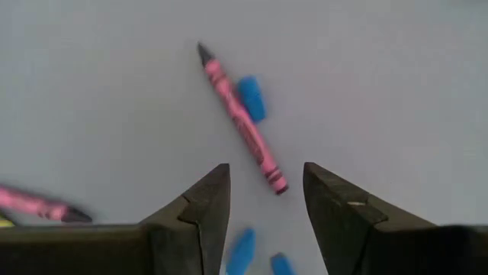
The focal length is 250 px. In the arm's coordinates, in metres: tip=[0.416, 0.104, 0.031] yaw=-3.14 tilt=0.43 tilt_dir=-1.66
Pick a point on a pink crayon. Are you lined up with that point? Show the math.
Pink crayon: at (221, 82)
Going straight down, the gripper lands at: (260, 173)
Gap right in the picture ≈ -0.022 m
Gap up in the picture ≈ 0.049 m
Picture right, in the arm's axes = (cos(yaw), sin(yaw)) = (cos(-3.14), sin(-3.14)) = (-1.000, -0.002)
Picture up, in the arm's axes = (-sin(yaw), cos(yaw)) = (0.002, -1.000)
Move = gap right * picture right + gap up * picture up = -0.022 * (-1.000, -0.002) + 0.049 * (0.002, -1.000) = (0.022, -0.049) m
Target = tip + move = (0.416, 0.104) + (0.022, -0.049) = (0.438, 0.055) m
Length of the move = sqrt(0.022^2 + (-0.049)^2) = 0.054 m
Lined up (within 0.02 m)? 0.054 >= 0.02, so no
